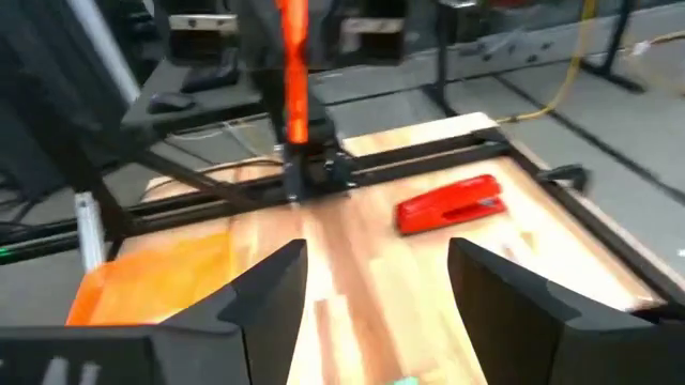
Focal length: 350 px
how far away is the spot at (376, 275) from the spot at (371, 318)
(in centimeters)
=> 7
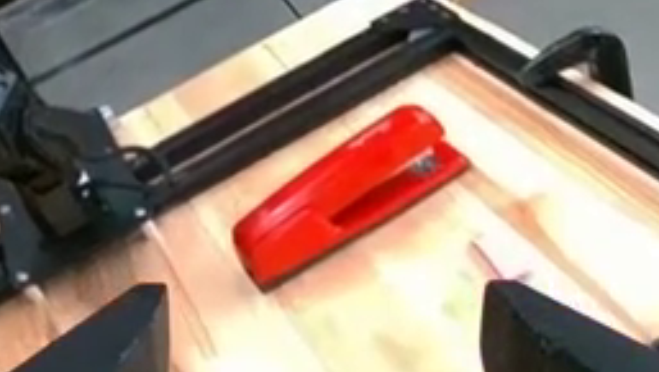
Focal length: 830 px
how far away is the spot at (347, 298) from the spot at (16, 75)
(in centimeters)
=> 30
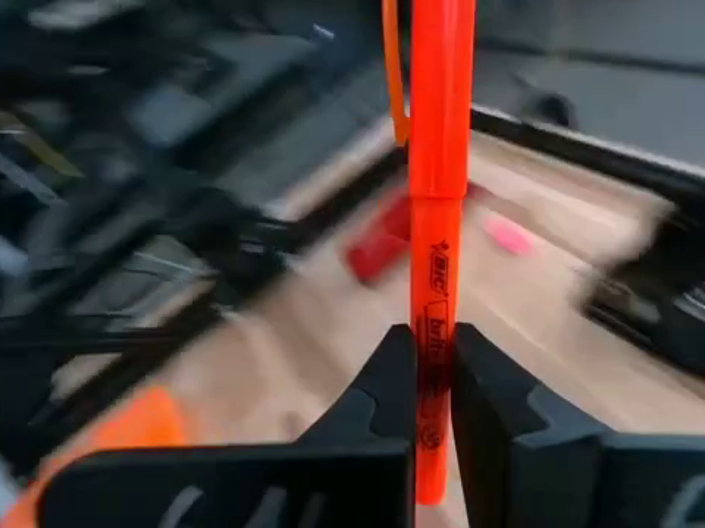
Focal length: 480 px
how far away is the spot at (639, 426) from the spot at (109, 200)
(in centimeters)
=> 102
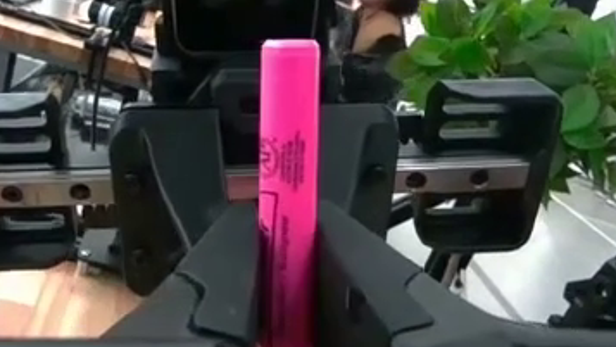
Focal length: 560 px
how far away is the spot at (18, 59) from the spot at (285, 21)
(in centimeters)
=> 179
